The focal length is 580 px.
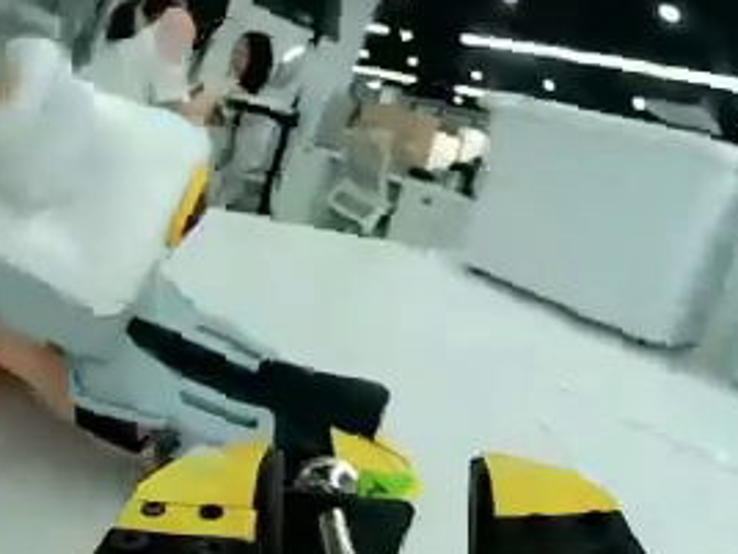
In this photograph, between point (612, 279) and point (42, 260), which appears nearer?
point (42, 260)

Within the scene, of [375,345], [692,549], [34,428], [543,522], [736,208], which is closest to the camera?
[543,522]

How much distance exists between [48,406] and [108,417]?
5.7 centimetres

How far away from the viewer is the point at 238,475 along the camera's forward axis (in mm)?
98

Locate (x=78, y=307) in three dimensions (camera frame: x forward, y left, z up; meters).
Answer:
(0.142, 0.077, -0.011)

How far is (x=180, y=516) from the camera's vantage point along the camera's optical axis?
84 millimetres

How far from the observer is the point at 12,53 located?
0.12 metres

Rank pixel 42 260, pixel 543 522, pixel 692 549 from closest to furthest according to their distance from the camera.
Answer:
1. pixel 543 522
2. pixel 42 260
3. pixel 692 549

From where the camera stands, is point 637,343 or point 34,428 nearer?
point 34,428

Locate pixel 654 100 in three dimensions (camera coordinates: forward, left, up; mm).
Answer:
(4606, -2577, 1506)

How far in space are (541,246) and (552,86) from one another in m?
4.44

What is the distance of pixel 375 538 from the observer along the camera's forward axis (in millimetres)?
164

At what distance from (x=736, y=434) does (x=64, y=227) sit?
0.51 metres

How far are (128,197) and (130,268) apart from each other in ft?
0.06

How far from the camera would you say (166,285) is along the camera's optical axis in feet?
0.72

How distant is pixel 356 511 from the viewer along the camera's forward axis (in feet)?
0.54

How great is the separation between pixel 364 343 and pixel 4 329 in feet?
0.95

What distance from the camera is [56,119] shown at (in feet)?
0.41

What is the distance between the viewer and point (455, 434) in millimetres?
316

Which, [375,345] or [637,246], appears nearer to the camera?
[375,345]

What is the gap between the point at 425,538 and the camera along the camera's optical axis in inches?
8.41

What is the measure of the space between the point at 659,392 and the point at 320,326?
1.064ft

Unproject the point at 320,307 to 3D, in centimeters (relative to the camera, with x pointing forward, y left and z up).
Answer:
(47.6, 3.9, -2.5)
